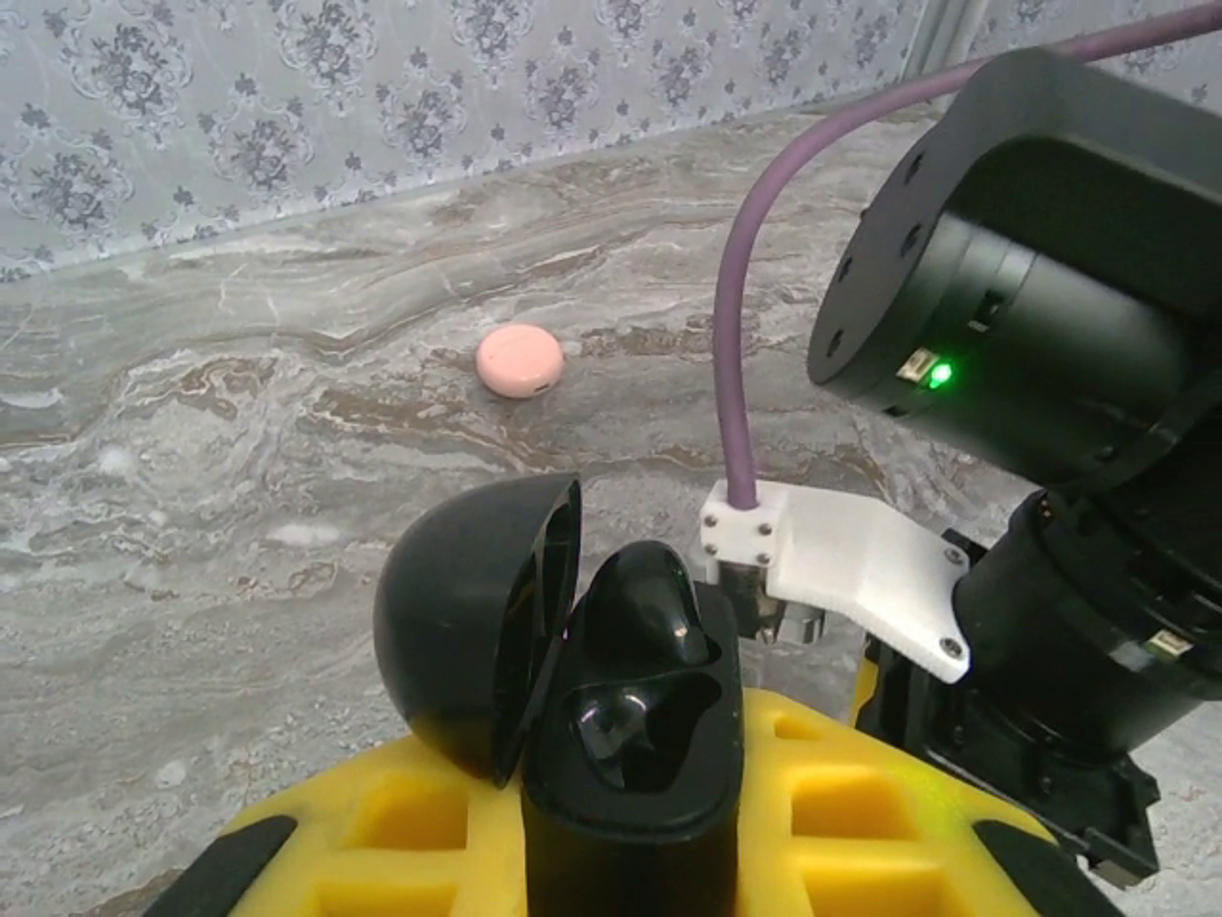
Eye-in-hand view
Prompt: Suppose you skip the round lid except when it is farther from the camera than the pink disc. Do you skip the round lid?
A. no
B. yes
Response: B

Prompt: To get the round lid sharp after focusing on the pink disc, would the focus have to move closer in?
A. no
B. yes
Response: B

